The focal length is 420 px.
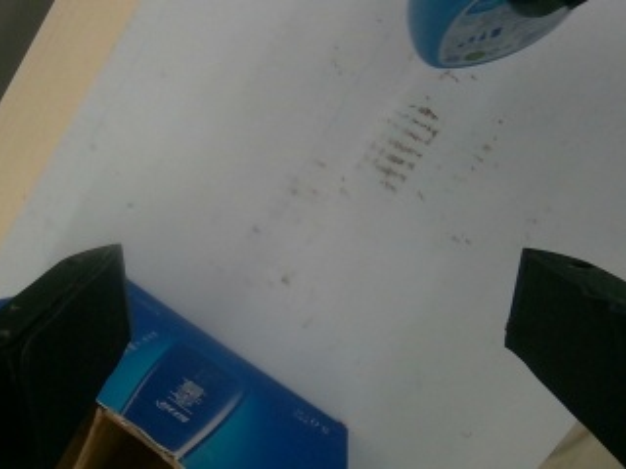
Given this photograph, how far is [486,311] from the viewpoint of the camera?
364 millimetres

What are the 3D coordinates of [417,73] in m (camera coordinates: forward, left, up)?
(0.355, -0.085, 0.132)

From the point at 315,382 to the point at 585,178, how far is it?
27.6cm

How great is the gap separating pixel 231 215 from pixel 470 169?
0.203 metres

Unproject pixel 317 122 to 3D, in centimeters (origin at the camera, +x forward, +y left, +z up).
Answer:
(36.1, -0.3, 9.5)

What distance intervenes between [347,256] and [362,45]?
0.177 m

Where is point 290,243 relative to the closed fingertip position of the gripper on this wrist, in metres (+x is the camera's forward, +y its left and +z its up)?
(0.256, 0.020, -0.001)

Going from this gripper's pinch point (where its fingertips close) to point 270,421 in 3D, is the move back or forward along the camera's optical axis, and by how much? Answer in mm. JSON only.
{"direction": "forward", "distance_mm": 196}

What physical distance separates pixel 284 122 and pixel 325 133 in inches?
1.44

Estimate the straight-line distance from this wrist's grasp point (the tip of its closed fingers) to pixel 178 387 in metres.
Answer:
0.205

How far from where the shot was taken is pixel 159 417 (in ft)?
0.769

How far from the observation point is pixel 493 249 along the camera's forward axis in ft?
1.185

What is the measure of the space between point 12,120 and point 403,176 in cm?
38.3

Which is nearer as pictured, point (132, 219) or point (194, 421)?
point (194, 421)

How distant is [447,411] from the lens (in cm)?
37.1

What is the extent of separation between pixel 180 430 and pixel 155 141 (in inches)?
9.70

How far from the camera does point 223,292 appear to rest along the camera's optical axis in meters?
0.374

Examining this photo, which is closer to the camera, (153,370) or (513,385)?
(153,370)

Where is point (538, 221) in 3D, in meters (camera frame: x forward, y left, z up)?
(0.358, -0.181, 0.010)

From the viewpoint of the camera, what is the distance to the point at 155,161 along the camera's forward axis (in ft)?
1.213

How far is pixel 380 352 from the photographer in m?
0.371

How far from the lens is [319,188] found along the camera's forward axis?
365 millimetres

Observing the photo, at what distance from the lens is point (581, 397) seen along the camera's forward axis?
0.081 metres

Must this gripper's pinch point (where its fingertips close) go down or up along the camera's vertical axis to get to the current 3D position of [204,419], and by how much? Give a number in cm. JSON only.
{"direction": "down", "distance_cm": 11.0}
